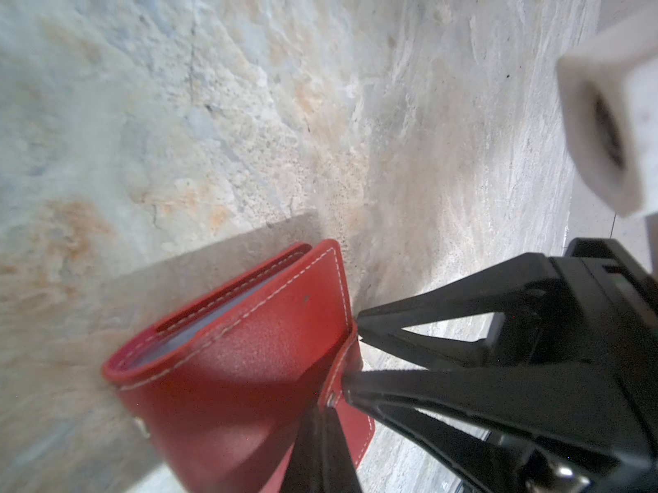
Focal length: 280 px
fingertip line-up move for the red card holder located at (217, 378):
Left: 1.1 inches, up: 1.1 inches.
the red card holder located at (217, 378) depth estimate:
3.0 inches.
